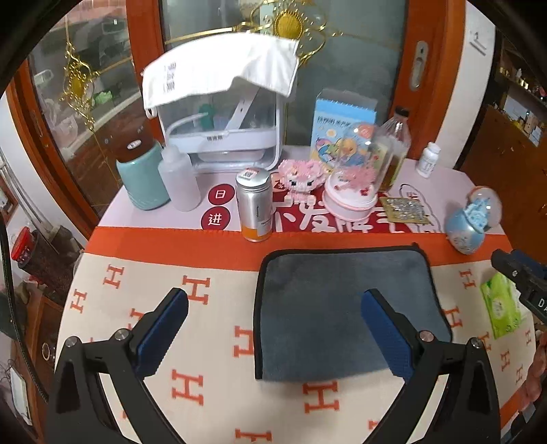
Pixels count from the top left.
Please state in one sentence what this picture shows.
The picture shows a table with a patterned cover and a dark grey cloth spread on it, with a can, bottles and ornaments along its far side and two blue-padded gripper fingers in the foreground.

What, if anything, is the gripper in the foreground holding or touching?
The gripper appears to be holding nothing.

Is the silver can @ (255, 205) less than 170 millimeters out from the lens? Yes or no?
No.

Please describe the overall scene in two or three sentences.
A table with a cream, orange and pink patterned cover stands before wood-framed glass panels bearing gold decorations. A dark grey cloth lies on the table, and behind it are a silver can, several bottles, a pink domed ornament and a clear container draped with a white cloth. Two black gripper fingers with blue pads extend over the table from the bottom of the view.

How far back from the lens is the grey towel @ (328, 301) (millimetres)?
273 millimeters.

